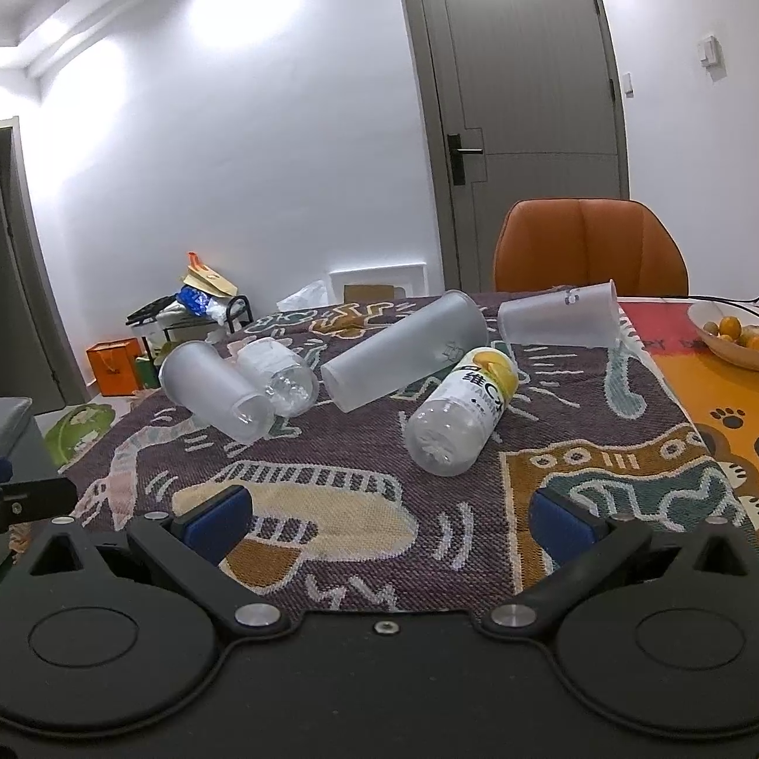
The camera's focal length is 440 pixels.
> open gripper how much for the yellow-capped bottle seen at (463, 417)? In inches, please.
2.3in
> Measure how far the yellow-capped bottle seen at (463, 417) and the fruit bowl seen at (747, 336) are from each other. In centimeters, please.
44.9cm
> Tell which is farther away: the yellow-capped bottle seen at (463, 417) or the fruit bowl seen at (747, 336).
The fruit bowl
